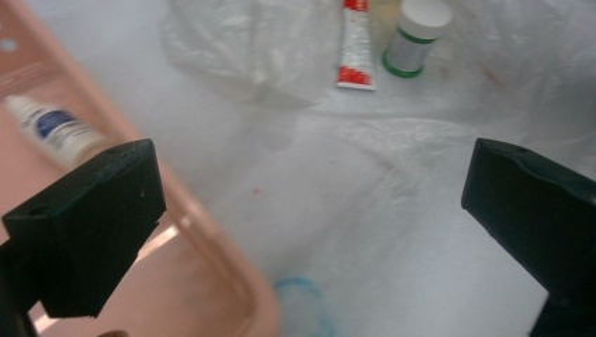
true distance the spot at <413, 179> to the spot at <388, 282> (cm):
7.9
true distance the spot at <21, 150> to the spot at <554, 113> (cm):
42.1
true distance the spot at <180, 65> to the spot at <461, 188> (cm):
24.5
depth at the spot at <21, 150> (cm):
20.7
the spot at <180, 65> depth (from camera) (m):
0.257
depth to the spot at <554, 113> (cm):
26.7
